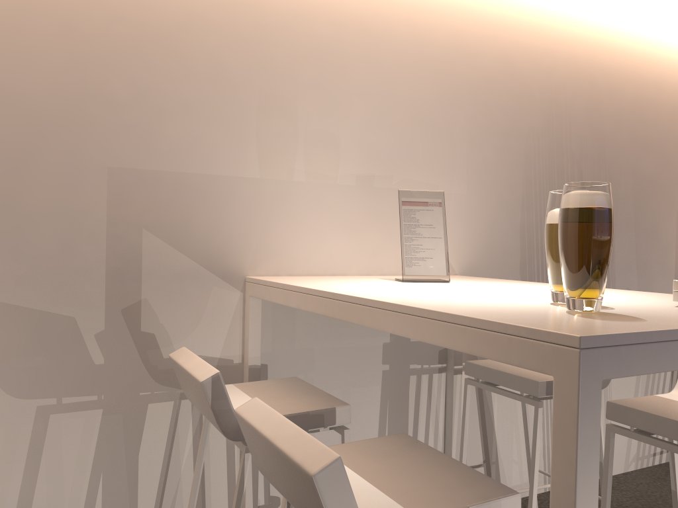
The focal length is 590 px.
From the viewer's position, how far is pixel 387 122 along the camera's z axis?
8.04ft

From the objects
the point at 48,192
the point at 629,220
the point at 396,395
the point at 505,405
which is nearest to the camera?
the point at 48,192

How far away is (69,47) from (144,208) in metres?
0.56

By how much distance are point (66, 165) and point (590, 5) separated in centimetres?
263

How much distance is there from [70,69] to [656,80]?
9.82ft

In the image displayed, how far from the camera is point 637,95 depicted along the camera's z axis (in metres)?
3.19

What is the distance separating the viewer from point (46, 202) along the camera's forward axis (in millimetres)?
1866

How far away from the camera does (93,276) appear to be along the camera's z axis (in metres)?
1.94

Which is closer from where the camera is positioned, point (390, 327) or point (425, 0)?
point (390, 327)

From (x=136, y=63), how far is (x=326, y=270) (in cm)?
102

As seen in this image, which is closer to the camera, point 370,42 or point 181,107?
point 181,107

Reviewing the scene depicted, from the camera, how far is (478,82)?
8.78 feet

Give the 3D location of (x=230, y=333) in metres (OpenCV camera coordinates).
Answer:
(-0.40, 0.29, 2.16)

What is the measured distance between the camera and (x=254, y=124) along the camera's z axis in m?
2.18

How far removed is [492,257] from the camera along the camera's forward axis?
108 inches

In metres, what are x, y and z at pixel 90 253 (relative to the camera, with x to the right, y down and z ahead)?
(-0.82, 0.00, 1.93)

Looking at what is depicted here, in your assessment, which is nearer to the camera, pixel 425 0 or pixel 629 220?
pixel 425 0

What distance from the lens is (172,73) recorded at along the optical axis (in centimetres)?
204

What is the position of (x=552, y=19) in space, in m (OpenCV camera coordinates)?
(1.05, -1.15, 2.88)

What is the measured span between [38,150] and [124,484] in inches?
45.0

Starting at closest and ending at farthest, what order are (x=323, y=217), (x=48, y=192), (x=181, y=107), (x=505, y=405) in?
(x=48, y=192) → (x=181, y=107) → (x=323, y=217) → (x=505, y=405)

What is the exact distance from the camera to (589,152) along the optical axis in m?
3.03

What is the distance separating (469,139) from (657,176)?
53.4 inches
